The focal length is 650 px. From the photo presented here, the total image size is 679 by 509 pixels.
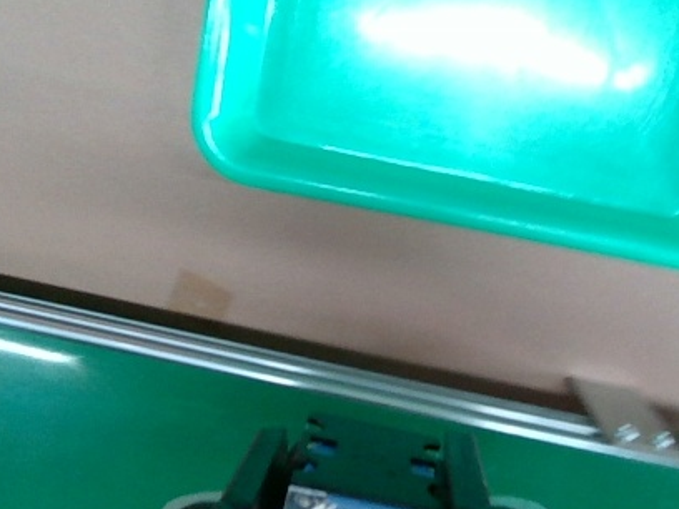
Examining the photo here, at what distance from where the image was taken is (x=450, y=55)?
0.289 meters

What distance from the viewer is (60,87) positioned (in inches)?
12.65

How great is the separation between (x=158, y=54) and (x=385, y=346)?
17.7 centimetres

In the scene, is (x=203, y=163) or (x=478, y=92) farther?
(x=203, y=163)

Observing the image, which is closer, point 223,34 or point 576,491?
point 576,491

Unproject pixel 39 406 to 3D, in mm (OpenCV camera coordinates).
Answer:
(-119, 61, 273)

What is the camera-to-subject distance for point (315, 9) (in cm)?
29.5

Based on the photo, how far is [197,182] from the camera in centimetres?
32.1

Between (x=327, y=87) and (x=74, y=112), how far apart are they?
12.4cm

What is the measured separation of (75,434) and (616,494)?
218 millimetres

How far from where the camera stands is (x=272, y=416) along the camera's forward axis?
0.260 metres

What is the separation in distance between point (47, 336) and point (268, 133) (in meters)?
0.127

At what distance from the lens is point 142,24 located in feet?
1.013

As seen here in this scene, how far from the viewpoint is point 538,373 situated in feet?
1.029

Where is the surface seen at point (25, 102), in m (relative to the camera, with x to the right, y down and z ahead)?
(-0.150, -0.074, 0.326)

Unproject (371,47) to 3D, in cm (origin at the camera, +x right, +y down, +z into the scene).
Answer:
(1.5, -9.5, 29.4)

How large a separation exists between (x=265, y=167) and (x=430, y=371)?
12.9 cm

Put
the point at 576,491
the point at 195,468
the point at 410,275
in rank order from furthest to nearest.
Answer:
the point at 410,275 → the point at 195,468 → the point at 576,491

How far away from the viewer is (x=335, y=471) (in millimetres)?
137

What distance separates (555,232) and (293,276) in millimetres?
128

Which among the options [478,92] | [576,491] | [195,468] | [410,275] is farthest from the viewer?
[410,275]

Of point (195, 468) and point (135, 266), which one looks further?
point (135, 266)

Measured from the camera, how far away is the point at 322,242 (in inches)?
12.48
